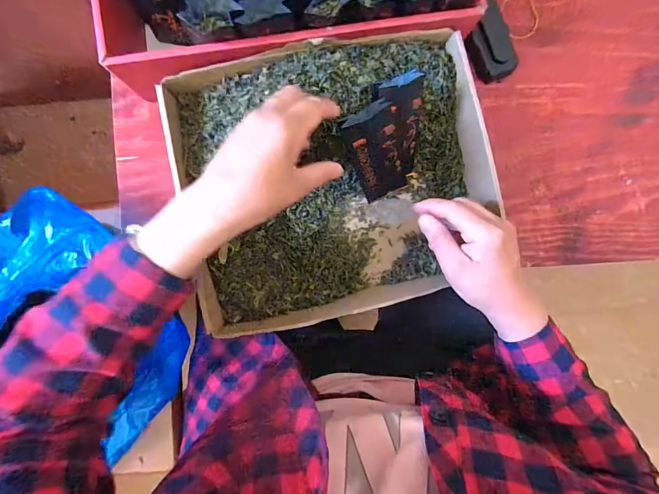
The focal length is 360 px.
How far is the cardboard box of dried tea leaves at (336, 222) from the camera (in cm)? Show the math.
Edge pixels: (175, 188), (484, 119)
Real size: about 35.5 cm
Apparent size = sqrt((484 - 175)^2 + (188 - 119)^2) = 317 px
Depth = focal length * real size / apparent size = 360 * 35.5 / 317 = 40.3 cm
